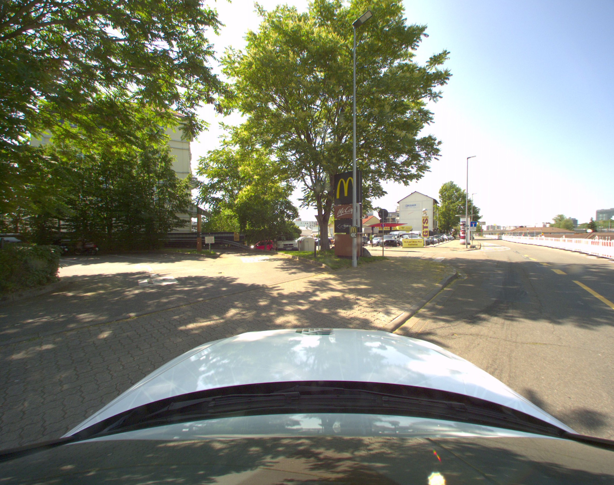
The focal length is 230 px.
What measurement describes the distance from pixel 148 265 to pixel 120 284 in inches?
193

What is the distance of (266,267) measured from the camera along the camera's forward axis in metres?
9.88

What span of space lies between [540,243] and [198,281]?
39413 mm

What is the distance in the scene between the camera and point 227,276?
762 centimetres

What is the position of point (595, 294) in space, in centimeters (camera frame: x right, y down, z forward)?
(695, 130, 561)

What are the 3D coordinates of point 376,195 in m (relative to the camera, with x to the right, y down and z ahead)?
(3.66, -2.58, 13.02)

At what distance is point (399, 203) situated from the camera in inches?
2982

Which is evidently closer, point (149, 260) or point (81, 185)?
point (81, 185)

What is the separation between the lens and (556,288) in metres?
6.32

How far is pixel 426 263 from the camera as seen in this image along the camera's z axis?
11308mm

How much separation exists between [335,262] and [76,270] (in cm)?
1063

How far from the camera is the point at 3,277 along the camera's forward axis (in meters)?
4.82

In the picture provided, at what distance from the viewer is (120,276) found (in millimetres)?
8091

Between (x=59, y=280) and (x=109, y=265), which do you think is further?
(x=109, y=265)

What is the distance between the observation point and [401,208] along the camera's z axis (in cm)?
7540

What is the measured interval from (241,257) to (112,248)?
35.5 ft

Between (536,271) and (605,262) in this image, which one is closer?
(536,271)

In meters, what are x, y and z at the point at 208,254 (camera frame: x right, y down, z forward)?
(-6.66, 0.88, 14.90)

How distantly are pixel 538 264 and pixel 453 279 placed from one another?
6746 mm

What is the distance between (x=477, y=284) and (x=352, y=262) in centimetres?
444

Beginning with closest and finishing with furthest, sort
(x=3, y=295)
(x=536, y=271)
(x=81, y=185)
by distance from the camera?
(x=3, y=295) → (x=81, y=185) → (x=536, y=271)

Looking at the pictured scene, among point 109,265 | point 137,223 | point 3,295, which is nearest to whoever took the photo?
point 3,295

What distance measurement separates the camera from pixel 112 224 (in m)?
17.3
